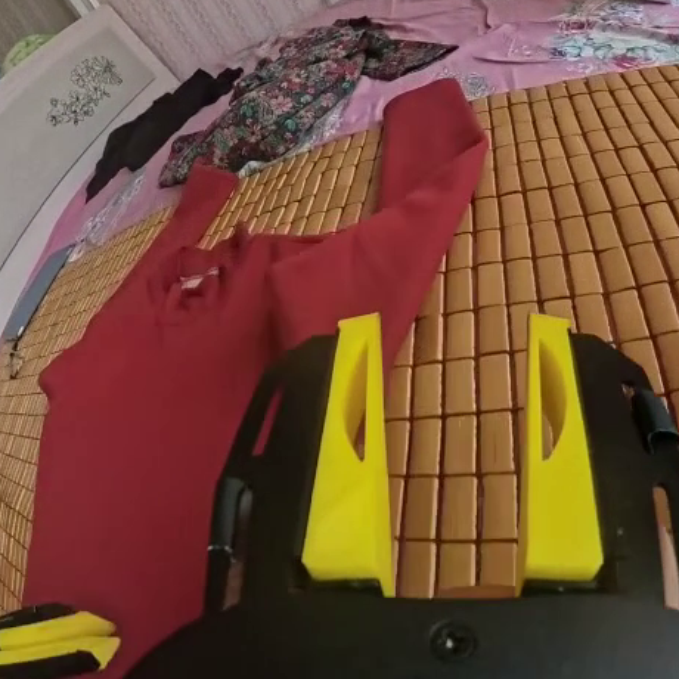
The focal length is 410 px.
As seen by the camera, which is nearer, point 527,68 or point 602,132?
point 602,132

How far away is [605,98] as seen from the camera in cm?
32.7

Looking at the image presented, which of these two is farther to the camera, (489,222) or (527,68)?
(527,68)

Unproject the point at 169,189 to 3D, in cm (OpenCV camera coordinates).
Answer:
(-35.2, -28.5, 78.1)

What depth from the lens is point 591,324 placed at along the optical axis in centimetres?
23.1

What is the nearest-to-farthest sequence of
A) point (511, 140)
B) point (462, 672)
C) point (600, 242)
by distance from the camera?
point (462, 672) < point (600, 242) < point (511, 140)

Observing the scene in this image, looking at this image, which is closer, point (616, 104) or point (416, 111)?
point (616, 104)

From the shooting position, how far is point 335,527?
0.069 metres

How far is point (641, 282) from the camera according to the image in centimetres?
22.3

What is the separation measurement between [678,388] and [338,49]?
75.7 cm

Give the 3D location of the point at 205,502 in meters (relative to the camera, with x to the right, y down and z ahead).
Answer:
(-0.113, 0.129, 0.323)

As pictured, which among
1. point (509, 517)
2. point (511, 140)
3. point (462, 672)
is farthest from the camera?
point (511, 140)

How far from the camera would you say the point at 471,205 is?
34.2 cm

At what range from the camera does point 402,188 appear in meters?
0.393

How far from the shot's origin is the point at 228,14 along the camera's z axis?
1327 mm

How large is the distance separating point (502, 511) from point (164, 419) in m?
0.327

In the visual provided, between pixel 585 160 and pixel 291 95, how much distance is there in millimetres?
477

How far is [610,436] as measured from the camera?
0.222 feet

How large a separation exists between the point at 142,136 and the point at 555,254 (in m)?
1.251

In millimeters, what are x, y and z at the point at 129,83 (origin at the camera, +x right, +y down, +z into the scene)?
(-902, -967, 1399)

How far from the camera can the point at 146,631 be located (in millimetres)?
287

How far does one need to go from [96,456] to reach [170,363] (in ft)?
0.468

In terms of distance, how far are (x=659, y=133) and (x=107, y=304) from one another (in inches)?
27.77
